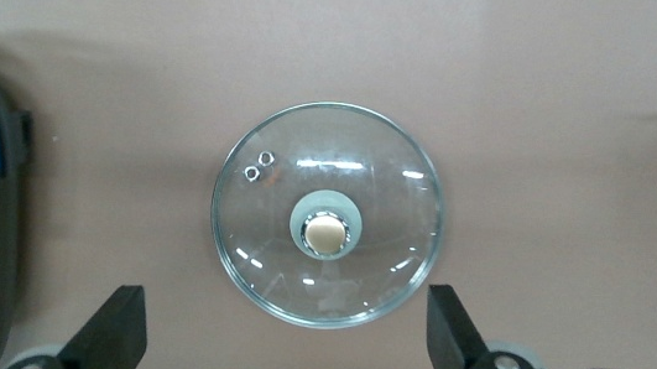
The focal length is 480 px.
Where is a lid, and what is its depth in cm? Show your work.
Position in the image: (329, 202)
Edges: (212, 215), (443, 215)
Apparent span = 443 - 212 = 231 px
True span ≈ 24.3 cm
Depth = focal length * true span / apparent span = 480 * 24.3 / 231 = 50.5 cm
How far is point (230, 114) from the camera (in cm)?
49.9
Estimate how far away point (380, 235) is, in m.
0.506
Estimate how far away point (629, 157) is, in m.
0.495
